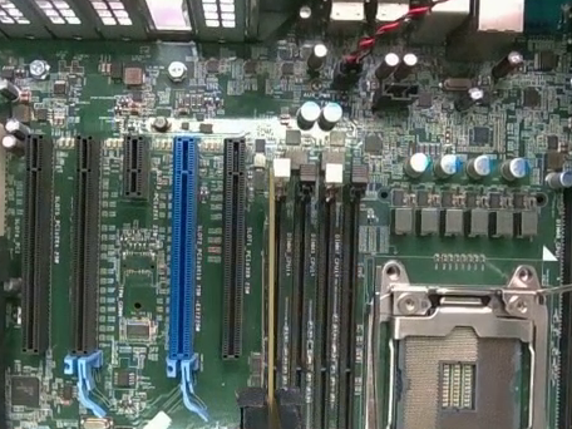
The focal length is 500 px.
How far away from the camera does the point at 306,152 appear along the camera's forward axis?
210 mm

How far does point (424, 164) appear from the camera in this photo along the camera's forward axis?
0.207 metres

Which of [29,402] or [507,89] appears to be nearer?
[29,402]

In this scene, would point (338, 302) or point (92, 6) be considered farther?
point (338, 302)

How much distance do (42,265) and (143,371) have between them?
6.1 centimetres

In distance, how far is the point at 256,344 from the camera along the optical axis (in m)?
0.204

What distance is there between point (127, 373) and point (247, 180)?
0.095m

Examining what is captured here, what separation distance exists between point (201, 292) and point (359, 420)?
85mm

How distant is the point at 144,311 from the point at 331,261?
0.081m

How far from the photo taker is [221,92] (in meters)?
0.210

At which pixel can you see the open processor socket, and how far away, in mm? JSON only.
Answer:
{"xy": [454, 375], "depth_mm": 208}

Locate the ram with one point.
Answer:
(271, 307)

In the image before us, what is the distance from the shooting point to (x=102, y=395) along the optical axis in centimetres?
19.7

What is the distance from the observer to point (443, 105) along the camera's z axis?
21.7 centimetres

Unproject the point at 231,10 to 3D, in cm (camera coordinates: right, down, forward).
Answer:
(-2.0, -7.5, 18.6)

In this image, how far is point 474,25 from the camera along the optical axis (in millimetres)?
193

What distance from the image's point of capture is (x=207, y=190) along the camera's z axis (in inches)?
8.15

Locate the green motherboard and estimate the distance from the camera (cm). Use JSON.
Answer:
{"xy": [144, 257], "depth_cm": 20.3}

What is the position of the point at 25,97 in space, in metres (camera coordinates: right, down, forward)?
(-0.109, -0.049, 0.202)
